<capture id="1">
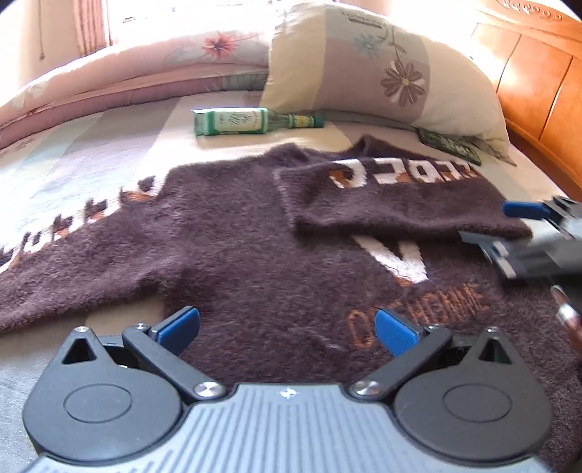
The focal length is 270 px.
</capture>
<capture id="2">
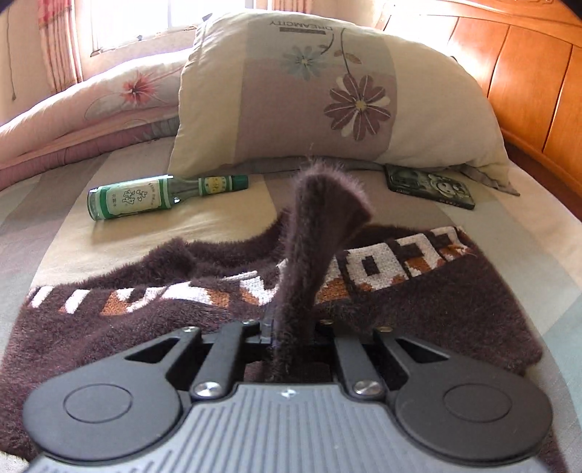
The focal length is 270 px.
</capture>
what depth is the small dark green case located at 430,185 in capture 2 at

About 0.416 m.

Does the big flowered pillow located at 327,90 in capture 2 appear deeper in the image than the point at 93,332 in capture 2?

yes

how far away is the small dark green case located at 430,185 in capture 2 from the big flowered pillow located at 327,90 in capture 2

About 0.238 m apart.

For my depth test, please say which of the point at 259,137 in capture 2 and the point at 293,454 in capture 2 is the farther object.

The point at 259,137 in capture 2 is further away.

